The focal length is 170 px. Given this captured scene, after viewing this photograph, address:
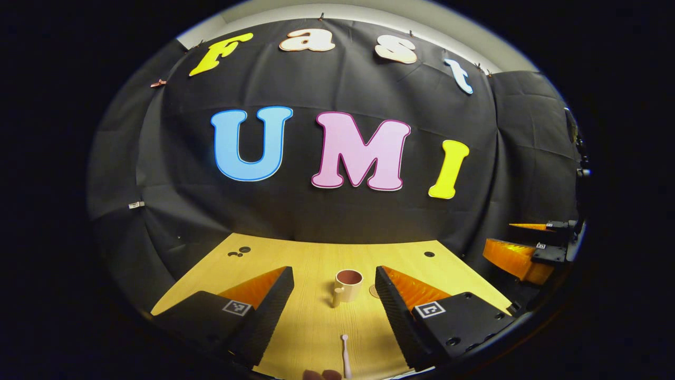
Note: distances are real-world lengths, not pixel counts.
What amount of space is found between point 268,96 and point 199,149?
14.73 inches

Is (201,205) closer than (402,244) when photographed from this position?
Yes

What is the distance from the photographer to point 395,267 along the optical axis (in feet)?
1.923

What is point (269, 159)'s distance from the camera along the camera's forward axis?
568 mm

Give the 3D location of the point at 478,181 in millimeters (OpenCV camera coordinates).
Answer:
(752, -77, 658)

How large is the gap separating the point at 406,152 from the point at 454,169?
0.890ft

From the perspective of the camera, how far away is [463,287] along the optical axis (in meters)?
0.402

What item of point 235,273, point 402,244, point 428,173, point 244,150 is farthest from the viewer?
point 402,244

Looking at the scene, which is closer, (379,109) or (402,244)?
(379,109)

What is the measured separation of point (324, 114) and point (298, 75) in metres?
0.214

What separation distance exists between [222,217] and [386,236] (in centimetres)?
76.8

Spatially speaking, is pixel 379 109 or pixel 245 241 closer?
pixel 379 109

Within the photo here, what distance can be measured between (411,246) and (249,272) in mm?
735

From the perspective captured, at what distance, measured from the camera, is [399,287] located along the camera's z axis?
104 millimetres

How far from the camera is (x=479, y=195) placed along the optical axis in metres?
0.688

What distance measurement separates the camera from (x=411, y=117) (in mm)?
550

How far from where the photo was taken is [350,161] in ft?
1.953

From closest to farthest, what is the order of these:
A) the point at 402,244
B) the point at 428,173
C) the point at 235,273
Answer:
the point at 235,273 → the point at 428,173 → the point at 402,244

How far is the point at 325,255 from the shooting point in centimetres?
66.5

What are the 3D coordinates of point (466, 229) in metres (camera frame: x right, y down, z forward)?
(0.780, 0.242, 0.767)

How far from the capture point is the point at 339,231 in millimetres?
718

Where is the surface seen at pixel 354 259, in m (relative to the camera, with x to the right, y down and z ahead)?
(0.075, 0.305, 0.647)

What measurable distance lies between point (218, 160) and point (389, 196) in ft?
2.344
